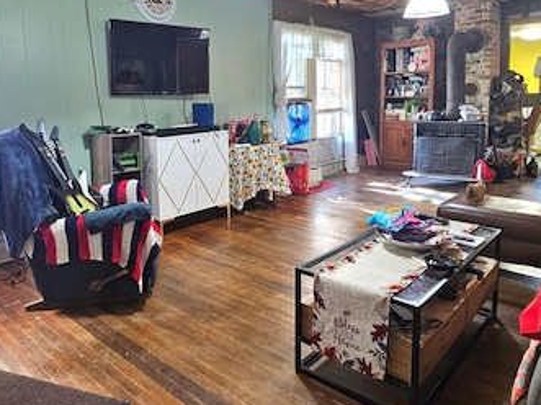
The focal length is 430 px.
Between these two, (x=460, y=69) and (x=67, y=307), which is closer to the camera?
(x=67, y=307)

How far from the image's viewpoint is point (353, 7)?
21.1 ft

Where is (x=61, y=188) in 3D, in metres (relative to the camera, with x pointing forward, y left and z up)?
(2.63, 1.36, 0.10)

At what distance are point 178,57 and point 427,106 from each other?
14.5 ft

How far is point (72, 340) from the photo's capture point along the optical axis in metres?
2.24

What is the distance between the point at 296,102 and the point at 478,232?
385 centimetres

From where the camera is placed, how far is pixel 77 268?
8.18 ft

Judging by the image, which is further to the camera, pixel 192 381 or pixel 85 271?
pixel 85 271

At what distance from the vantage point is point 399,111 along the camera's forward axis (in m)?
7.25

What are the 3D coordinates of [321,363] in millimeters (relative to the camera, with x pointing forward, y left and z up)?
(2194, -209, -726)

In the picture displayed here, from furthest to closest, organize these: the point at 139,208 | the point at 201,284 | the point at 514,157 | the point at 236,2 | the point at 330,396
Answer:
the point at 514,157 → the point at 236,2 → the point at 201,284 → the point at 139,208 → the point at 330,396

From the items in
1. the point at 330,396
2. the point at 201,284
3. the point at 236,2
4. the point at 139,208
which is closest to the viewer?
the point at 330,396

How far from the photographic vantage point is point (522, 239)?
2984mm

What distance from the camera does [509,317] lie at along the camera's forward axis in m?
2.70

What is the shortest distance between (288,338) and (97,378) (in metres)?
0.95

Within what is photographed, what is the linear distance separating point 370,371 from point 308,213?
2.85 m

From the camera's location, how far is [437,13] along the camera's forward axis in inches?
159

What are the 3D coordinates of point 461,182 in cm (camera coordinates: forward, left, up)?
(615, -248, 34)

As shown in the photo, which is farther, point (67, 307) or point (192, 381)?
point (67, 307)

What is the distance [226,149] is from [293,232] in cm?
105

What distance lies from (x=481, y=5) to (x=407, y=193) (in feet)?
10.2

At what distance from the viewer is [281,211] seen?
15.5ft

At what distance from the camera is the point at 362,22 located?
7235mm
